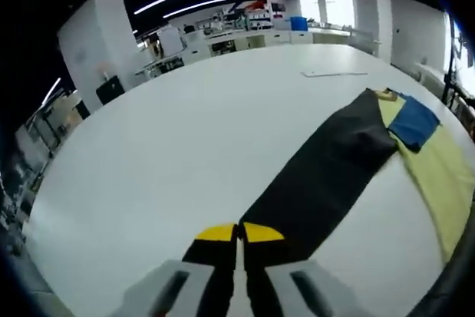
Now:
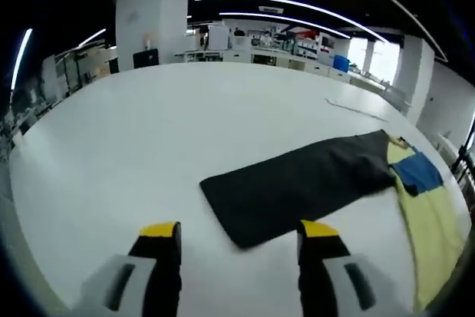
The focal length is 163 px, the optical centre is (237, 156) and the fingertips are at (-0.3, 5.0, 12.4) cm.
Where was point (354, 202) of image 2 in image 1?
[368, 184]
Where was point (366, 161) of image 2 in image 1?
[366, 137]
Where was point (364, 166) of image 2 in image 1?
[365, 143]
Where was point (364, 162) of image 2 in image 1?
[364, 139]
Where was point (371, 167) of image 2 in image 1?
[373, 142]
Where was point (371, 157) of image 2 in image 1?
[368, 130]
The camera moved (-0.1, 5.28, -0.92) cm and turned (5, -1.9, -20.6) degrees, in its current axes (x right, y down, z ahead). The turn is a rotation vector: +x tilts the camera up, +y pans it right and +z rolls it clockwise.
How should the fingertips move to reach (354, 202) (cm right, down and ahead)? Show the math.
In image 1: (368, 184)
Lens distortion: too large to triangulate
Depth by eye ≈ 15.8 cm
Right of the camera ≈ 14.7 cm
Down from the camera ≈ 5.7 cm
Offset = (right, down, depth) − fingertips = (14.7, 5.7, 15.8) − (-0.3, 5.0, 12.4) = (15.0, 0.7, 3.4) cm
Between the fingers? no
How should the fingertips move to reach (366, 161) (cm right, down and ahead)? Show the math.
In image 1: (366, 137)
Lens distortion: too large to triangulate
Depth by eye ≈ 20.2 cm
Right of the camera ≈ 20.9 cm
Down from the camera ≈ 0.8 cm
Offset = (right, down, depth) − fingertips = (20.9, 0.8, 20.2) − (-0.3, 5.0, 12.4) = (21.2, -4.2, 7.8) cm
Between the fingers? no
